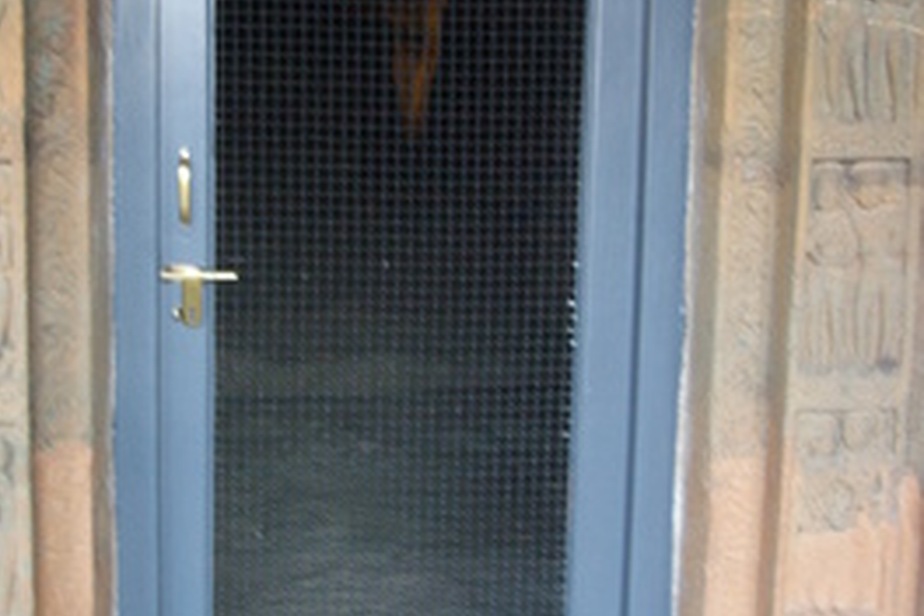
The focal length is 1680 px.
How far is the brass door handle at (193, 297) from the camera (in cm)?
298.8
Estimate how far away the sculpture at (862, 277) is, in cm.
272.4
